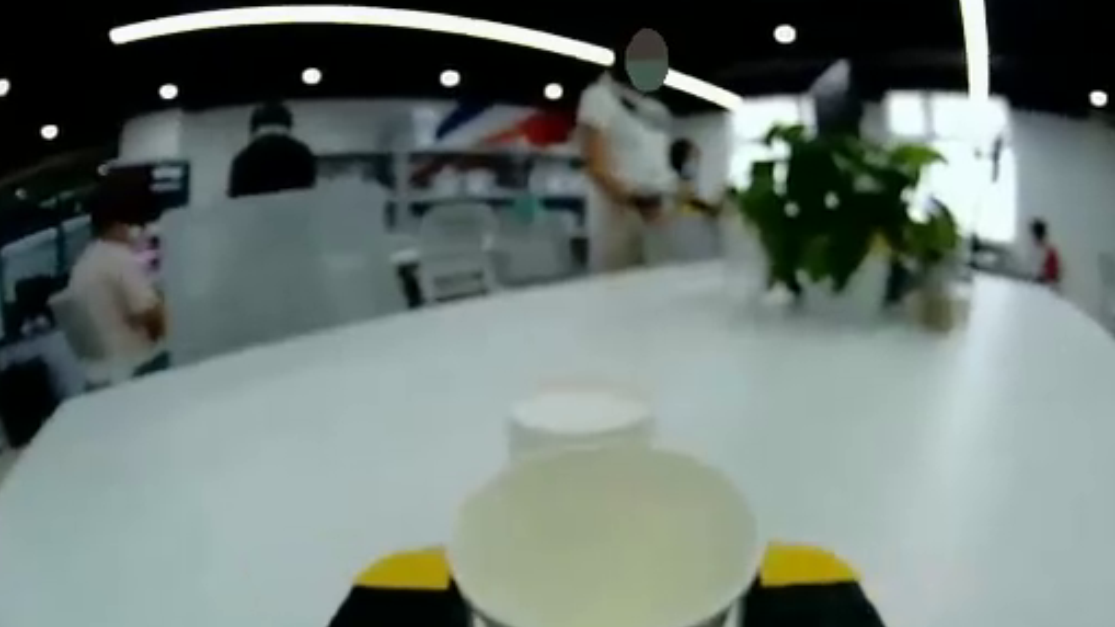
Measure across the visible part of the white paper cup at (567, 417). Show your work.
Real span: about 5.0 cm
Opposite edges: (509, 423), (648, 409)
Span in pixels = sqrt((648 - 509)^2 + (423 - 409)^2) = 140 px
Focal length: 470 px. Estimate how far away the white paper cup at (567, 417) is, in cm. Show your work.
Distance = focal length * real span / span in pixels = 470 * 5.0 / 140 = 16.8 cm
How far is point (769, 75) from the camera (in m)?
4.90
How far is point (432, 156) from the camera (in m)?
4.76
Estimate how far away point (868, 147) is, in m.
0.54
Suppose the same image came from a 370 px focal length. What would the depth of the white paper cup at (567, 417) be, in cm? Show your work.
Distance = focal length * real span / span in pixels = 370 * 5.0 / 140 = 13.2 cm
